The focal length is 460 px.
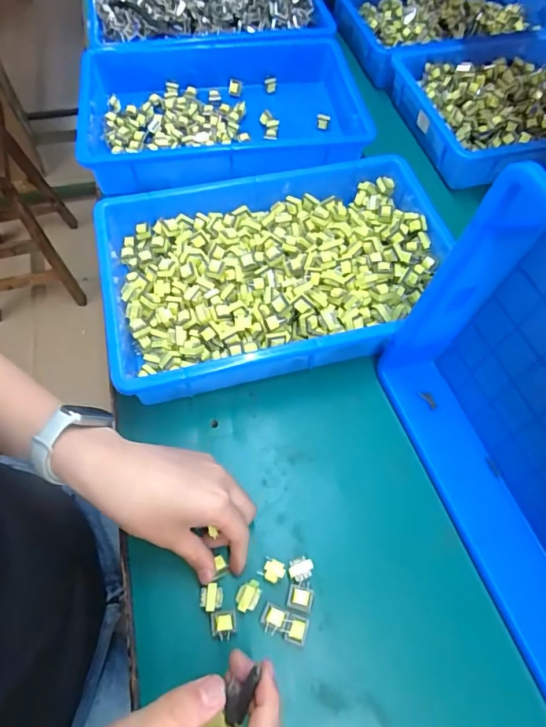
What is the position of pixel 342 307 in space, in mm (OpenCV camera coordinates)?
(71, -57, 469)

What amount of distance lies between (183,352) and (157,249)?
14.1 centimetres

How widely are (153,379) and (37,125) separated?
1779 millimetres

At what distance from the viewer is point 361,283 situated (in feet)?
1.541

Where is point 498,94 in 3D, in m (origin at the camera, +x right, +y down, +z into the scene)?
(0.304, -0.363, 0.618)

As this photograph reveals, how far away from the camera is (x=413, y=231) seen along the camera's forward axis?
0.512 metres

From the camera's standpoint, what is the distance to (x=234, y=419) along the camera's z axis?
453mm

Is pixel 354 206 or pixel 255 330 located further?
pixel 354 206

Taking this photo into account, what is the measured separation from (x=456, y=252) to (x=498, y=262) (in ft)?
0.143

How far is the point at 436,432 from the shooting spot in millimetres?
439

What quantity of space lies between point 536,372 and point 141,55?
664mm

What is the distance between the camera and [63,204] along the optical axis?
1.446m

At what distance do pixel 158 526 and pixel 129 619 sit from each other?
107mm

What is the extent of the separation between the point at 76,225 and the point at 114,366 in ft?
4.203

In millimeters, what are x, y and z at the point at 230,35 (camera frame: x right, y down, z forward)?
(-62, -482, 674)

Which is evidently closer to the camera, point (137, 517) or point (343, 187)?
point (137, 517)

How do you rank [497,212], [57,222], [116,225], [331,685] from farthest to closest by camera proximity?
1. [57,222]
2. [116,225]
3. [331,685]
4. [497,212]

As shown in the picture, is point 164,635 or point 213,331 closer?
point 164,635

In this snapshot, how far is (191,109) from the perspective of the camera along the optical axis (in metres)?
0.660

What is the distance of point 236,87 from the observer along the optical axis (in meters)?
0.696

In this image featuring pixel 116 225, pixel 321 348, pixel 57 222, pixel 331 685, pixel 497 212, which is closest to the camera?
pixel 497 212

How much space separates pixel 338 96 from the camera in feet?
2.287

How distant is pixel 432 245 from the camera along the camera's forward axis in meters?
0.517
